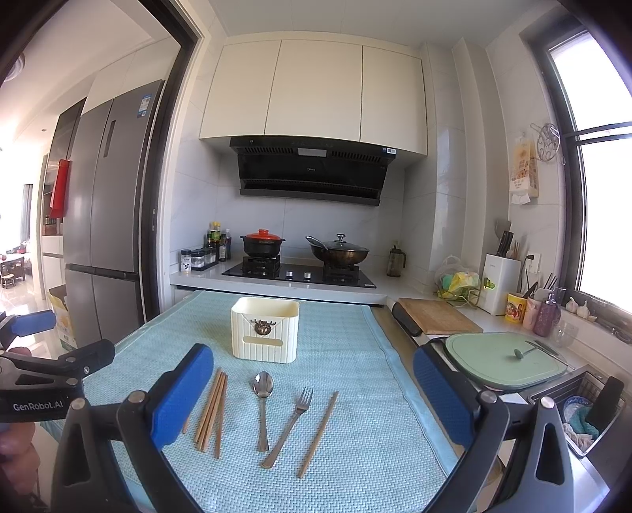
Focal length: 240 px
* **camera depth of pixel (424, 249):** 115.7 cm
* **range pixel (187, 222) to pixel (424, 249):** 125.0 cm
* **distance camera to pixel (116, 284):** 98.2 cm
* **pixel (290, 357) distance to camera:** 56.2 cm
* **pixel (152, 289) z-depth:** 96.7 cm
* **distant one of pixel (188, 173), pixel (486, 169):** pixel (188, 173)
* **pixel (187, 222) distance to camera:** 115.3 cm
* **true distance pixel (486, 169) to pixel (152, 289):** 165.6 cm
